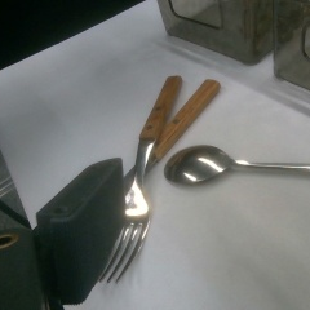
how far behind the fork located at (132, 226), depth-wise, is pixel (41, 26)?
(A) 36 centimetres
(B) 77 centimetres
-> B
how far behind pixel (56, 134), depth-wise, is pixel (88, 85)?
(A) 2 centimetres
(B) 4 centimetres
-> B
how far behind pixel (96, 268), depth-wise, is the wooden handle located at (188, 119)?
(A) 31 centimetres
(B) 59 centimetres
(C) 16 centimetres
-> C
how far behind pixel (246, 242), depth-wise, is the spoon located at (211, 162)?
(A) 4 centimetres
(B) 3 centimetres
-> A
